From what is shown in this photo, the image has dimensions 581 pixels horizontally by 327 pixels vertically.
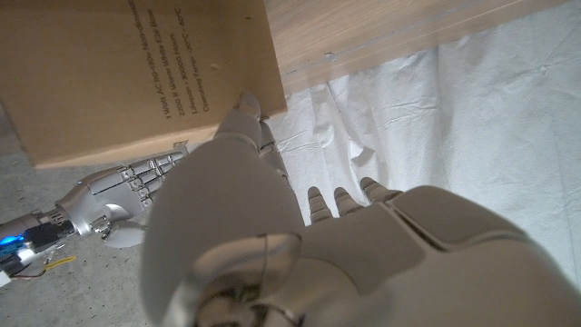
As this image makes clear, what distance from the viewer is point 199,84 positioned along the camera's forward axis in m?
0.139

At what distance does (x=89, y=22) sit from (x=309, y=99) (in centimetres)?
70.1

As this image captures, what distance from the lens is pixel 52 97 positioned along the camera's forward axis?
0.337 ft

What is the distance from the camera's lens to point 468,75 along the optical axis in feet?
1.753

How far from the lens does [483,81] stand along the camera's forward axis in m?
0.526

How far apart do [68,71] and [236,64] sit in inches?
3.61

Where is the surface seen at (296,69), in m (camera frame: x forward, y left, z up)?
(0.437, -0.010, 0.209)

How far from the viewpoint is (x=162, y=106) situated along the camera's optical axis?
0.129 m

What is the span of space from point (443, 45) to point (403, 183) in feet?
1.235

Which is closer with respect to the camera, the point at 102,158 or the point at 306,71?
the point at 102,158

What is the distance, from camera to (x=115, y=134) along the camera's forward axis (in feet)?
0.387

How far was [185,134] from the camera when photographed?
14.2cm

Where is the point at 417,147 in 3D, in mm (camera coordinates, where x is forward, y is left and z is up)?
(643, -402, 77)

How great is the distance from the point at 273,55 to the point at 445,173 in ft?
2.203

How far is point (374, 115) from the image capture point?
26.73 inches

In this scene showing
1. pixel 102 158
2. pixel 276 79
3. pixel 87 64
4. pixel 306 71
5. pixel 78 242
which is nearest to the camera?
pixel 87 64

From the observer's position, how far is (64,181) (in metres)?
0.719

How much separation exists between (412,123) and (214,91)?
66.2 cm

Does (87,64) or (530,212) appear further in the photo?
(530,212)

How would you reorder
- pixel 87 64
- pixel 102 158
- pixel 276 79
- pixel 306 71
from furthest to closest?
pixel 306 71 > pixel 276 79 > pixel 102 158 > pixel 87 64

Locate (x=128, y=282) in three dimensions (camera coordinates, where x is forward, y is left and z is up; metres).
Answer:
(0.767, 0.623, -0.383)

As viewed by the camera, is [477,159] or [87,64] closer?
[87,64]

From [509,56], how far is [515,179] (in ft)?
0.972
